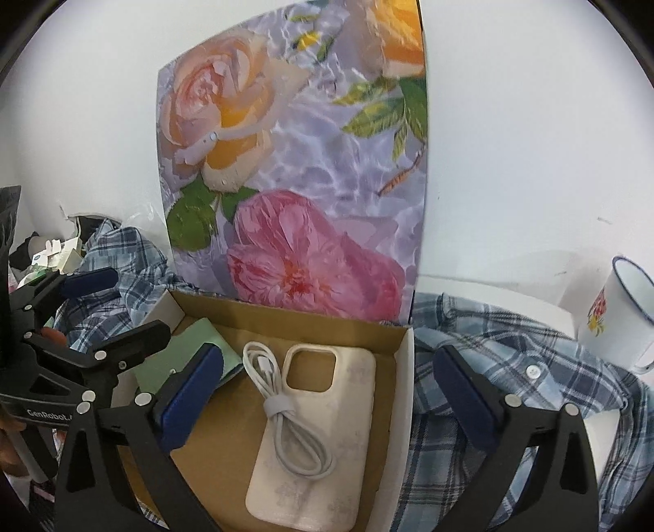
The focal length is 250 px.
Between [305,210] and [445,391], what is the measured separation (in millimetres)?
163

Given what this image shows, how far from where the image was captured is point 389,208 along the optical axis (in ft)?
0.567

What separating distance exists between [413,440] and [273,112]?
0.270 meters

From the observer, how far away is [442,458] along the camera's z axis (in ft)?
0.403

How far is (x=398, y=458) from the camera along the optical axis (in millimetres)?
107

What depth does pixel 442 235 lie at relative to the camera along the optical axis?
24.4cm

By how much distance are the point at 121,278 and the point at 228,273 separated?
17.0 cm

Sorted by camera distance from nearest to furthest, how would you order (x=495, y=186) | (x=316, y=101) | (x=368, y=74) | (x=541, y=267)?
1. (x=368, y=74)
2. (x=316, y=101)
3. (x=495, y=186)
4. (x=541, y=267)

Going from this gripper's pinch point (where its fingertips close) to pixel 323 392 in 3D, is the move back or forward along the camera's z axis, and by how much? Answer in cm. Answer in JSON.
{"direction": "forward", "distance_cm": 3.8}

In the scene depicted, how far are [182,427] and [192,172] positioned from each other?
244 mm

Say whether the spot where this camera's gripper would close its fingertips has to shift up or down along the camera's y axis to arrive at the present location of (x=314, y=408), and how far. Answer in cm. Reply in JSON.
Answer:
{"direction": "down", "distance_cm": 5.7}

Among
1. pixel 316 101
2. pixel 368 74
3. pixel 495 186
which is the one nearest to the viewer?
pixel 368 74

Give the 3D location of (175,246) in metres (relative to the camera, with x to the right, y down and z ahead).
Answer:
(-0.195, -0.036, 0.282)

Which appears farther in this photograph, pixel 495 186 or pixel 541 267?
pixel 541 267

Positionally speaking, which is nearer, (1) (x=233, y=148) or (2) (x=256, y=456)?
(2) (x=256, y=456)

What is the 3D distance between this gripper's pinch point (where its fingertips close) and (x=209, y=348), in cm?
6.1

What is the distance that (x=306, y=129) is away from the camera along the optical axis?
0.168 meters

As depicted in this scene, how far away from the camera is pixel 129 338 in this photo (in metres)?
0.099

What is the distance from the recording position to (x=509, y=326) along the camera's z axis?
16.9 cm

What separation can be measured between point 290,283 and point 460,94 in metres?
0.236

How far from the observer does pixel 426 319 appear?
8.45 inches

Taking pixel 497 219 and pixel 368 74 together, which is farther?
pixel 497 219

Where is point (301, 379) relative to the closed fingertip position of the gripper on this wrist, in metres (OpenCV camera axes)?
(-0.021, 0.043, 0.050)

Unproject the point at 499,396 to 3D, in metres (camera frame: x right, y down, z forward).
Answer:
(0.058, 0.041, 0.062)

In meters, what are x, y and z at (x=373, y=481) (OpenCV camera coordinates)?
(0.030, 0.134, 0.120)

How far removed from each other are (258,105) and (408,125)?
0.399ft

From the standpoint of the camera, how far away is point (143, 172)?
11.90 inches
